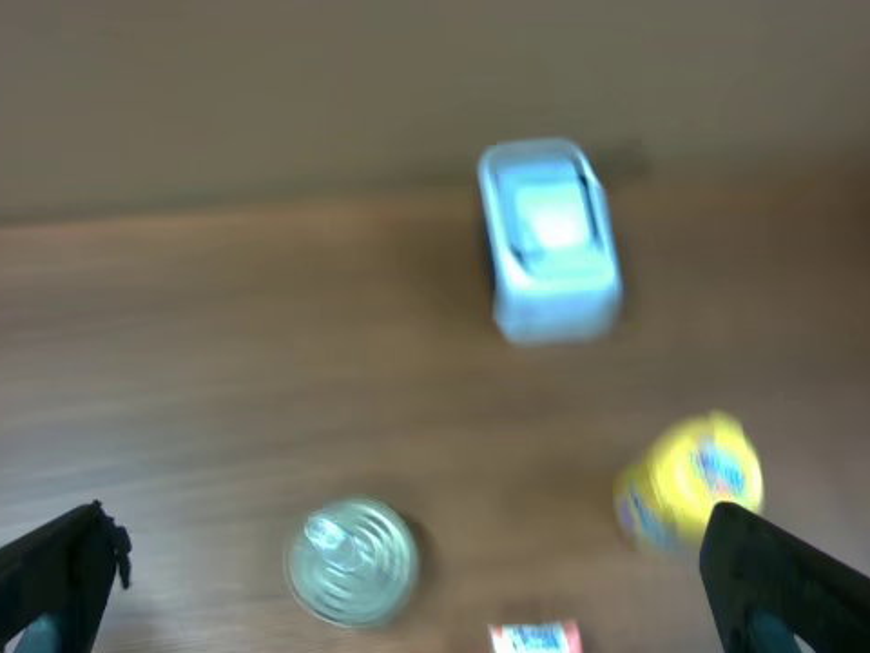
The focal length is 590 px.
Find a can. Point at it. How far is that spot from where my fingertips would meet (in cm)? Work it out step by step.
Where the fingertips would meet: pixel (404, 535), depth ≈ 9.5 cm
Can: pixel (696, 470), depth ≈ 33.5 cm
Forward = object depth - fingertip depth = 33.5 - 9.5 = 24.0 cm
Right of the fingertips ≈ 16.5 cm
Down from the fingertips ≈ 4.8 cm
Total distance = √(forward² + right² + down²) = √(24.0² + 16.5² + 4.8²) = 29.5 cm
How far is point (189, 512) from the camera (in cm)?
40.8
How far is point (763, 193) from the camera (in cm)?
58.5
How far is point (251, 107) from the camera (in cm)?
47.2
